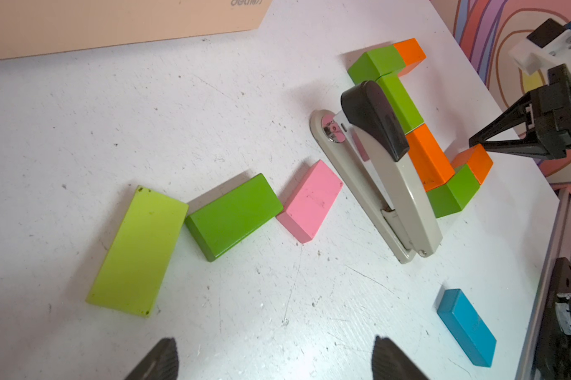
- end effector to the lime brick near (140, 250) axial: 5.4 centimeters
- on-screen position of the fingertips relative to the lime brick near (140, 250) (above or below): below
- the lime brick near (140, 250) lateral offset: 6.8 centimeters to the left
